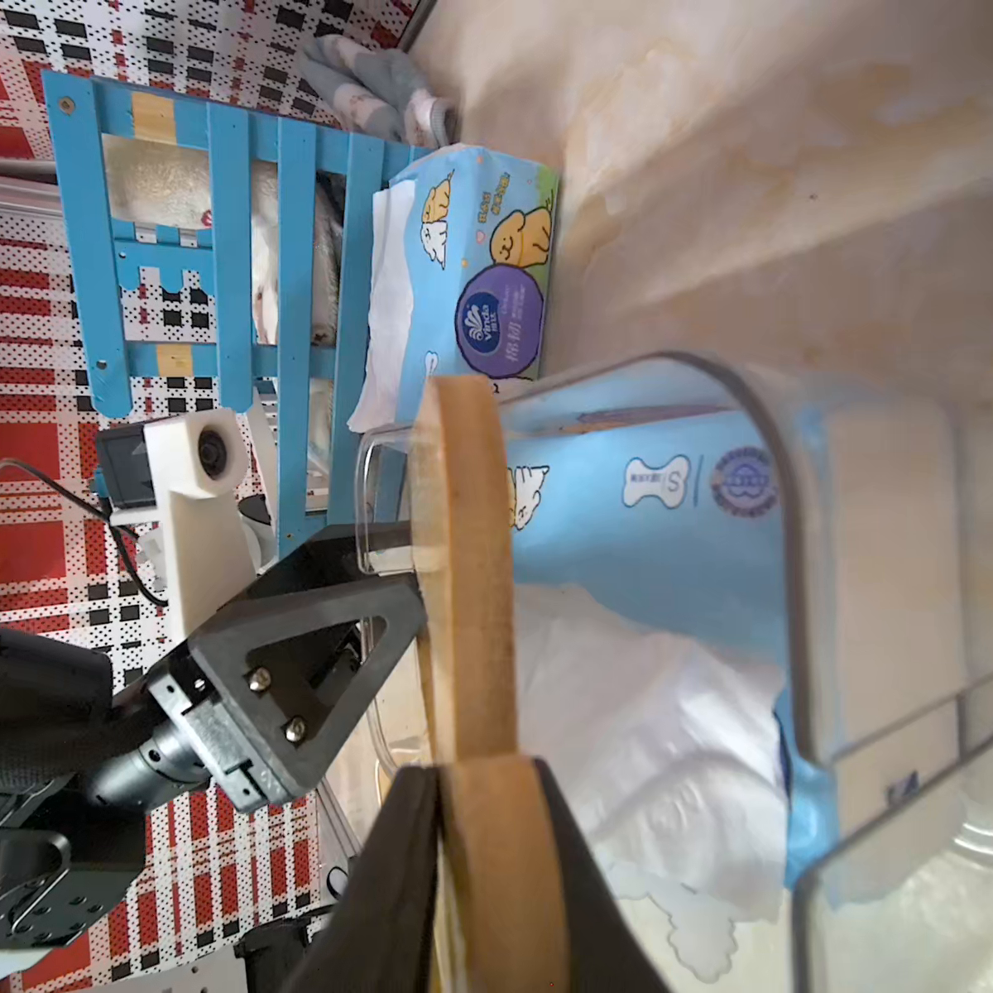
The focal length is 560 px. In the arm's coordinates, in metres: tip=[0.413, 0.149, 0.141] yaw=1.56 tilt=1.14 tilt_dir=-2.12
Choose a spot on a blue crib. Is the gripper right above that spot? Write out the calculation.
Blue crib: pixel (93, 108)
Spot straight below the gripper: (878, 687)
Gap right in the image ≈ -0.243 m
Gap up in the image ≈ 0.228 m
Image right, in the arm's axes = (cos(yaw), sin(yaw)) = (cos(1.56), sin(1.56)) = (0.011, 1.000)
Image up, in the arm's axes = (-sin(yaw), cos(yaw)) = (-1.000, 0.011)
Move = gap right · image right + gap up · image up = -0.243 · (0.011, 1.000) + 0.228 · (-1.000, 0.011) = (-0.231, -0.240) m
Goal = tip + move = (0.413, 0.149) + (-0.231, -0.240) = (0.182, -0.091) m
Distance to move = √((-0.231)² + (-0.240)²) = 0.333 m
Lined up (within 0.02 m)? 0.333 ≥ 0.02, so no
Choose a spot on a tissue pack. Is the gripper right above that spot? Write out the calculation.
Tissue pack: pixel (480, 225)
Spot straight below the gripper: (878, 687)
Gap right in the image ≈ -0.135 m
Gap up in the image ≈ 0.165 m
Image right, in the arm's axes = (cos(yaw), sin(yaw)) = (cos(1.56), sin(1.56)) = (0.011, 1.000)
Image up, in the arm's axes = (-sin(yaw), cos(yaw)) = (-1.000, 0.011)
Move = gap right · image right + gap up · image up = -0.135 · (0.011, 1.000) + 0.165 · (-1.000, 0.011) = (-0.166, -0.133) m
Goal = tip + move = (0.413, 0.149) + (-0.166, -0.133) = (0.247, 0.016) m
Distance to move = √((-0.166)² + (-0.133)²) = 0.213 m
Lined up (within 0.02 m)? 0.213 ≥ 0.02, so no
